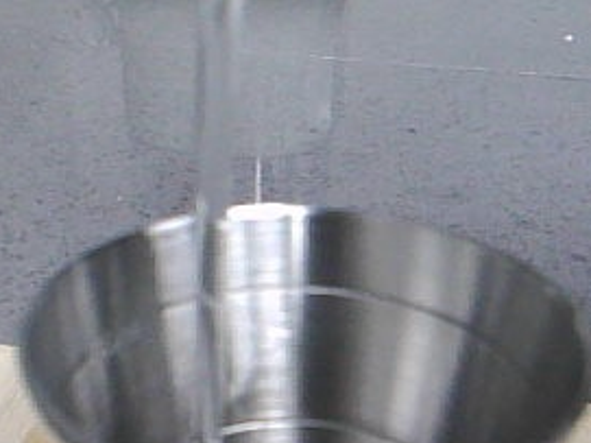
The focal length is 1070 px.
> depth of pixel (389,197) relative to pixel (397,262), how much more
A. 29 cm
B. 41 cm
B.
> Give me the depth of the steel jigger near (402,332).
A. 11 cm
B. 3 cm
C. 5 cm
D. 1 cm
A.
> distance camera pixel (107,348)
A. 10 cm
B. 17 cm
A.
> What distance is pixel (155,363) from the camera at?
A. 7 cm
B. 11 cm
B.
